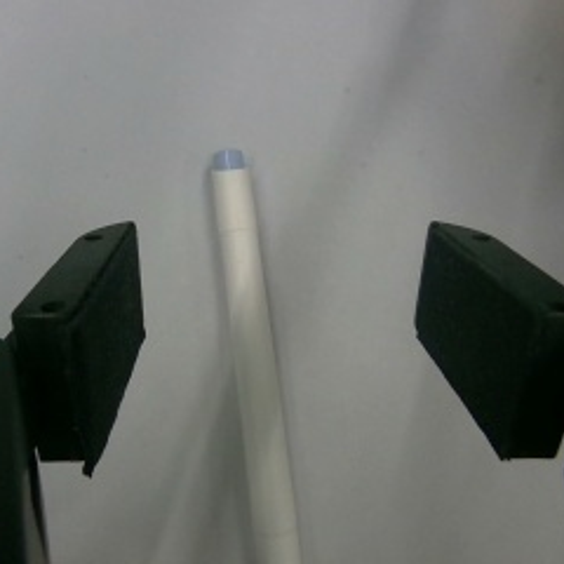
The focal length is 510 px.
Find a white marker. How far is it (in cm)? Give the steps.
Pixel: (254, 367)
Edges: (234, 360), (274, 355)
Size in pixels = sqrt((274 - 234)^2 + (360 - 355)^2) = 40 px
Actual size: about 1.3 cm
Depth = focal length * actual size / size in pixels = 510 * 1.3 / 40 = 16.6 cm
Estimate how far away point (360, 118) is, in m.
0.190
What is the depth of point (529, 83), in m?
0.198
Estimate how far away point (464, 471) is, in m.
0.166
